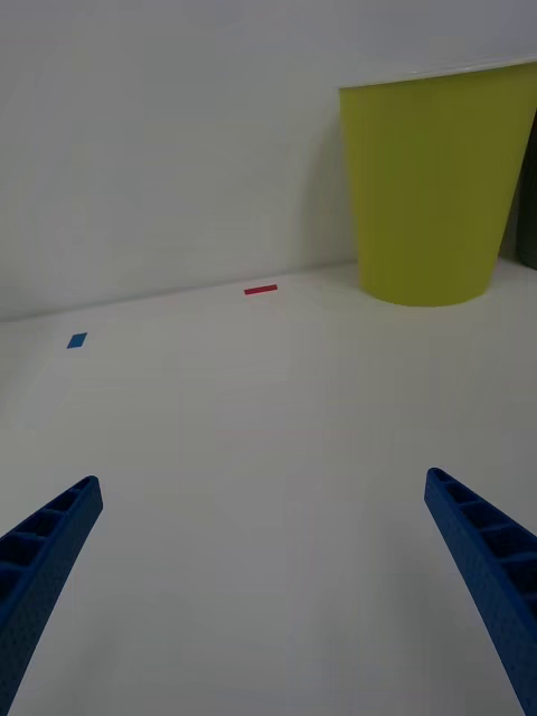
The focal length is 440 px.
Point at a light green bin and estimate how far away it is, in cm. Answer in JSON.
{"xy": [431, 189], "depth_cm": 42.4}
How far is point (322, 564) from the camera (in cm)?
23.5
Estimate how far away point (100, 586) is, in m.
0.24
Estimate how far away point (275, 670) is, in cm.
19.1
